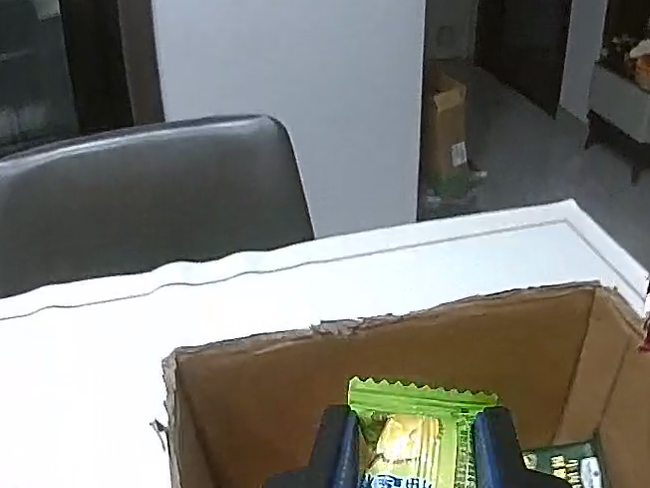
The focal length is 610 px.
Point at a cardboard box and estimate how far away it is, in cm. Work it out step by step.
Pixel: (448, 170)
Edge pixels: (442, 71), (447, 194)
Apparent size = √((447 − 442)² + (194 − 71)²) = 123 px
Physical size ≈ 32.7 cm
Distance = focal length × physical size / apparent size = 610 × 32.7 / 123 = 162.2 cm
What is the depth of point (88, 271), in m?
0.582
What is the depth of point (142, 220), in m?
0.597
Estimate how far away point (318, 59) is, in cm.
129.0
